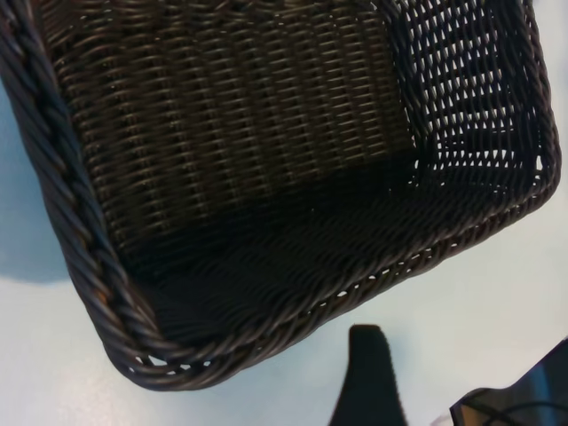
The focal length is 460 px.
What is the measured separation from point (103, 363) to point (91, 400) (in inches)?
0.73

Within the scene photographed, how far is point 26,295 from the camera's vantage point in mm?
205

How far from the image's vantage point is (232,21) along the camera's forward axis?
0.243 metres

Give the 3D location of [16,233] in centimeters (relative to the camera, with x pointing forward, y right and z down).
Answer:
(20.4, -12.0, 1.4)

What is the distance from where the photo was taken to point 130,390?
0.772 feet

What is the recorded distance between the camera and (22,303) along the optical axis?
0.204 metres

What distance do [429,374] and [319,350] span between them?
11.9cm

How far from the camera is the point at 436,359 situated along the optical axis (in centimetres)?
36.6

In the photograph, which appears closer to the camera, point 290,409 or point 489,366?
point 290,409

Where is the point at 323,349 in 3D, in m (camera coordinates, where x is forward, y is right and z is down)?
(0.301, 0.022, 0.096)

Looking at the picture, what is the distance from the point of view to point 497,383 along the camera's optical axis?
1.363 ft

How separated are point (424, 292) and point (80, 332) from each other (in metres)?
0.241

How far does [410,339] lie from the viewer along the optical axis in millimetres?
346

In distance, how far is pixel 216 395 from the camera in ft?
0.857

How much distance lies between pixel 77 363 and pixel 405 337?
22.5 cm

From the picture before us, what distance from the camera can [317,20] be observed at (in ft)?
0.892

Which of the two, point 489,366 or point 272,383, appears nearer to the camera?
point 272,383

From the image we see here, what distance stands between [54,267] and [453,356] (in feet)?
1.011

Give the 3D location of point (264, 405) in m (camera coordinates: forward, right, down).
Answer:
(0.280, -0.015, 0.123)

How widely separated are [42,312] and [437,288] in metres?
0.273

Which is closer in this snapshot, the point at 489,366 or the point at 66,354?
the point at 66,354
